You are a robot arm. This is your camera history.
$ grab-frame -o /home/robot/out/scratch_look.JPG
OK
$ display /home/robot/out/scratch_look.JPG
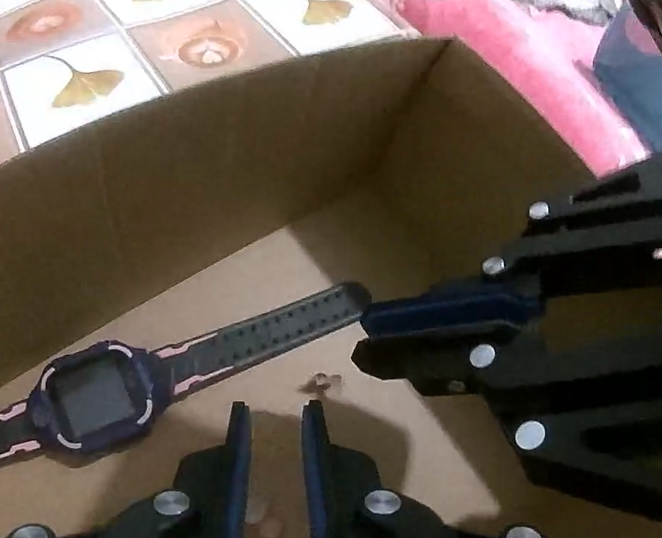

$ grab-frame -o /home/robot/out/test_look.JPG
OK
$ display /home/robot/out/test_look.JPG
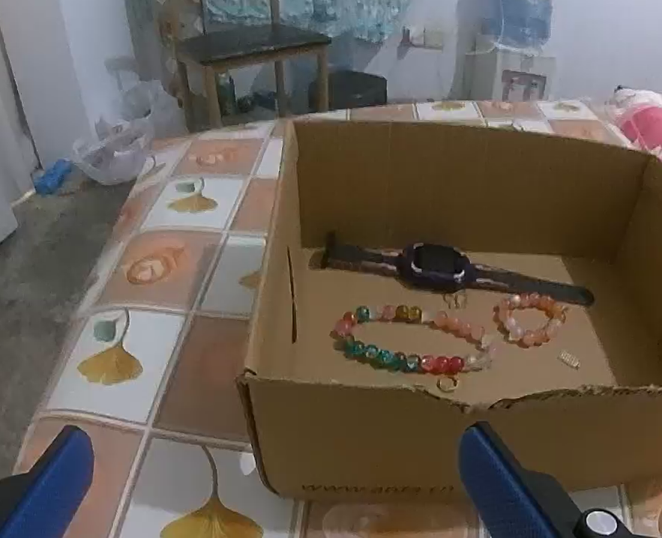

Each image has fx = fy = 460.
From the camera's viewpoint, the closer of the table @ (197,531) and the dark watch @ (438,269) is the table.
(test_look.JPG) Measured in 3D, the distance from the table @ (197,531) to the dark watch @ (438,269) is 0.239 metres.
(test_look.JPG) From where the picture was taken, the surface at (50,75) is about 1.269 metres away.
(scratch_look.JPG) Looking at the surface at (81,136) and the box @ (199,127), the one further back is the box @ (199,127).
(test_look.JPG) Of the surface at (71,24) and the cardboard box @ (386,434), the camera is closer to the cardboard box @ (386,434).
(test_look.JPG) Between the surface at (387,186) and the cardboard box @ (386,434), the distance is 0.217 metres.
